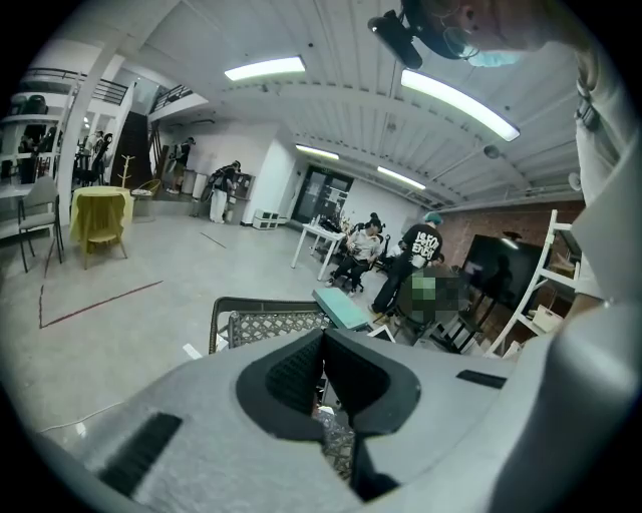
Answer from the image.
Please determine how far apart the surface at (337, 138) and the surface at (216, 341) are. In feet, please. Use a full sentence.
The surface at (216, 341) lies at a distance from the surface at (337, 138) of about 14.2 feet.

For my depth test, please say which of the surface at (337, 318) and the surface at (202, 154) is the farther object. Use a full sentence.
For the surface at (337, 318) versus the surface at (202, 154), the deeper object is the surface at (202, 154).

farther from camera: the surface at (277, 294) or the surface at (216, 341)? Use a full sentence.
Depth comparison of the surface at (277, 294) and the surface at (216, 341): the farther is the surface at (277, 294).

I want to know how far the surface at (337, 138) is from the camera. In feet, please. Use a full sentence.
From the viewpoint of this photo, the surface at (337, 138) is 10.6 feet away.

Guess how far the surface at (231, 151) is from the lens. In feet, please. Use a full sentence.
The surface at (231, 151) is at a depth of 11.1 feet.

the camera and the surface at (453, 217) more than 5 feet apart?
Yes

